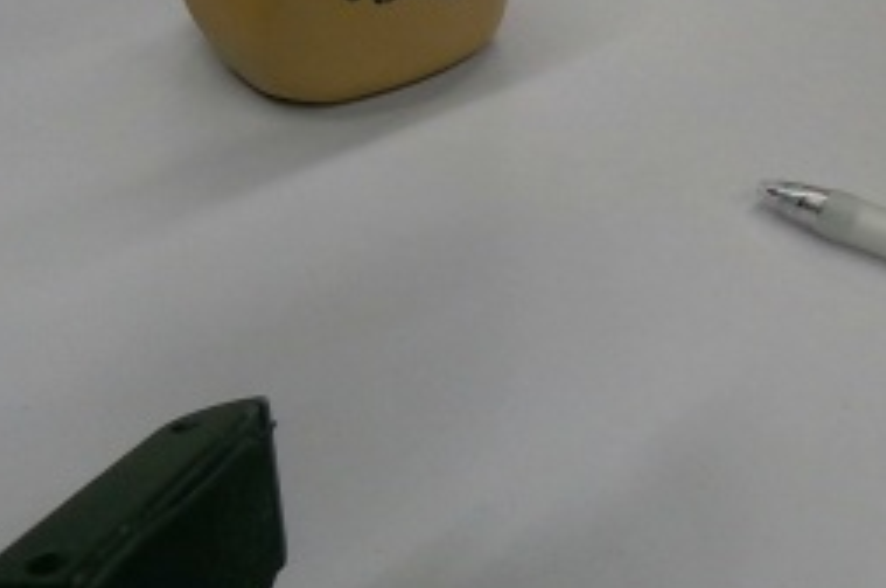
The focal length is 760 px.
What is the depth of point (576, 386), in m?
0.159
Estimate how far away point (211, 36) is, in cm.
18.9
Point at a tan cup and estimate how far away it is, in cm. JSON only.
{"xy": [327, 29], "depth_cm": 17.7}
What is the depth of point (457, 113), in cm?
20.5
